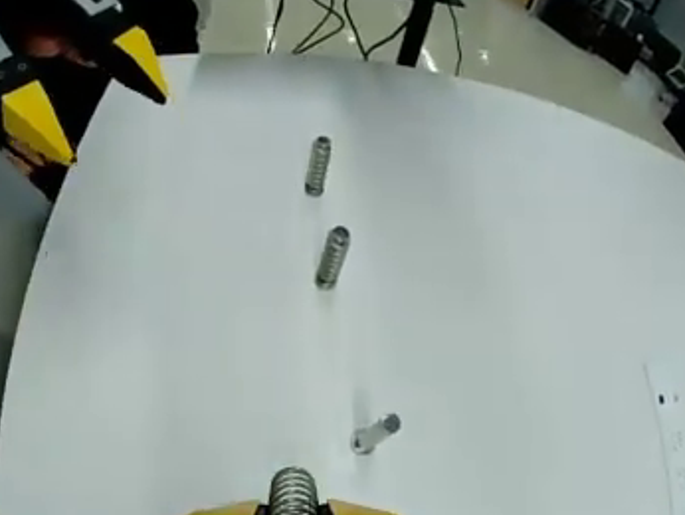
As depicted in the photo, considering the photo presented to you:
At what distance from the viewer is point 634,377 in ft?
1.080

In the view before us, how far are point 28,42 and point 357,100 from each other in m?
0.363

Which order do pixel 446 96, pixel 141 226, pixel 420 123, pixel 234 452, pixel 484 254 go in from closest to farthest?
pixel 234 452, pixel 141 226, pixel 484 254, pixel 420 123, pixel 446 96

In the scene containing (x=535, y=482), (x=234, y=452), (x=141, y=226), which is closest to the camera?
(x=234, y=452)

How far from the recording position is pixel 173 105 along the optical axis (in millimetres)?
415

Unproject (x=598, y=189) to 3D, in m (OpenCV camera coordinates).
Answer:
(0.355, -0.106, 0.498)

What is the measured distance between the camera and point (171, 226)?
0.317 meters

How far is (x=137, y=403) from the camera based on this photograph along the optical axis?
232mm

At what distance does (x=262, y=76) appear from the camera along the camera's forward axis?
474 millimetres

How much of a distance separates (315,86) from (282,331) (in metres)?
0.324

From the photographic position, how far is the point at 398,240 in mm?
353

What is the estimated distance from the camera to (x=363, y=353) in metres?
0.286

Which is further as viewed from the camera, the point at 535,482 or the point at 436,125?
the point at 436,125

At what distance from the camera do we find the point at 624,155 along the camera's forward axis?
0.599m

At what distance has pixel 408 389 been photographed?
0.909 ft

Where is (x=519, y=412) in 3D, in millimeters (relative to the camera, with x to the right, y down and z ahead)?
(138, 111, 283)

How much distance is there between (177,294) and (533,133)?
50.3 centimetres

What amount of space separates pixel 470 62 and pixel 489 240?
2.551 metres

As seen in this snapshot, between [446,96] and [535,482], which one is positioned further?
[446,96]

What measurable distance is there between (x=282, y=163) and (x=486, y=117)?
301 millimetres

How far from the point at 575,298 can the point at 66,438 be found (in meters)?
0.441

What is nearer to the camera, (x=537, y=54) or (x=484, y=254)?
(x=484, y=254)

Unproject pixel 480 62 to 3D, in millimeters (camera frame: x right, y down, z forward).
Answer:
(948, -1328, 2511)
